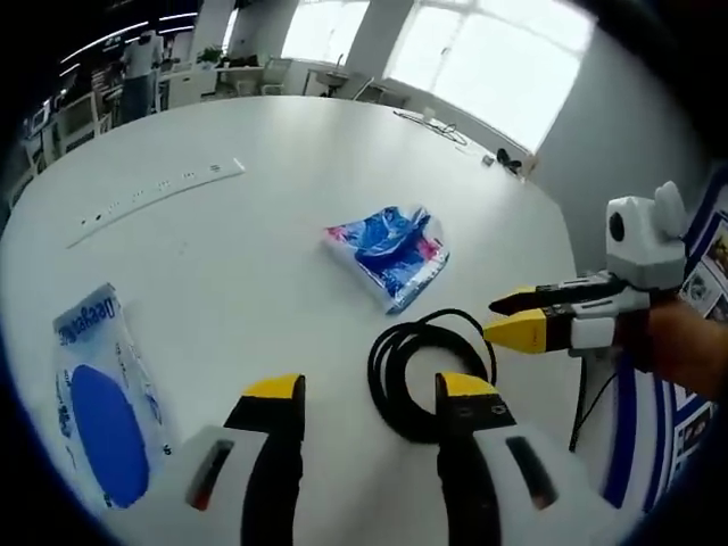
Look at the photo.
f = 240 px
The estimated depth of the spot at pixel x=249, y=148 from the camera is 34 centimeters.
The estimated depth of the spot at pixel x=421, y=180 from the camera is 45 centimeters.
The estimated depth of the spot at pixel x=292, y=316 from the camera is 18 centimeters.
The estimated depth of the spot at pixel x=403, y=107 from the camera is 203 centimeters.
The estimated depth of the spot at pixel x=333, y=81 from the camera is 205 centimeters.
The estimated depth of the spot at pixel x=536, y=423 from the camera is 17 centimeters.
